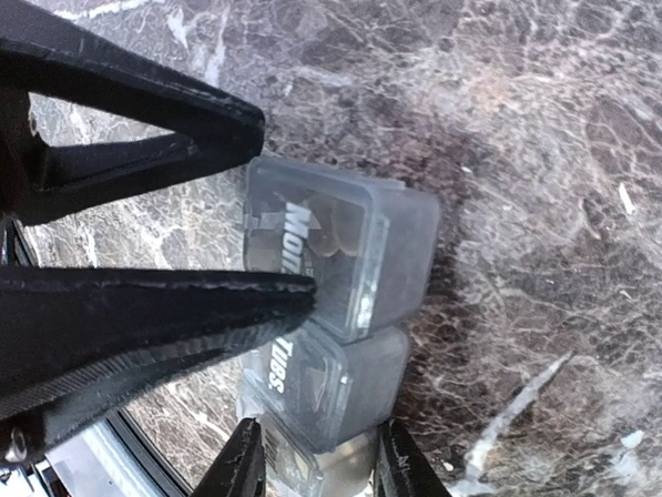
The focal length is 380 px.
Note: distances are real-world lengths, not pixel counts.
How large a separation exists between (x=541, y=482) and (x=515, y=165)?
8.0cm

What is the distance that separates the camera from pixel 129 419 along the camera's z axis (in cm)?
19.1

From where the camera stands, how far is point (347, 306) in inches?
2.67

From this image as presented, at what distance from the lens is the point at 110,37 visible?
0.136m

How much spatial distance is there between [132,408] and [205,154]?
17.4 centimetres

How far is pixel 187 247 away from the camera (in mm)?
127

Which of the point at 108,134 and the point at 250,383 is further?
the point at 108,134

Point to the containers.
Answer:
(390, 264)

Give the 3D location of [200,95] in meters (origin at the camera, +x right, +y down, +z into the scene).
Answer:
(-0.026, -0.031, 0.069)

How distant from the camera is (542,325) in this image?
0.237 feet

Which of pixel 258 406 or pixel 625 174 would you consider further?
pixel 258 406

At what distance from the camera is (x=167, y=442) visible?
0.169m

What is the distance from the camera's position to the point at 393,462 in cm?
7.4

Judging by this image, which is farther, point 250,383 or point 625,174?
point 250,383

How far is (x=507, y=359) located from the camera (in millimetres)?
78

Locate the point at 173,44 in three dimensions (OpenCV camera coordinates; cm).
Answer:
(-5.6, -7.3, 11.4)

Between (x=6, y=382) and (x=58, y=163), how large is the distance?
0.075 meters

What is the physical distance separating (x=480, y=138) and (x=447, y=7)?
0.031m
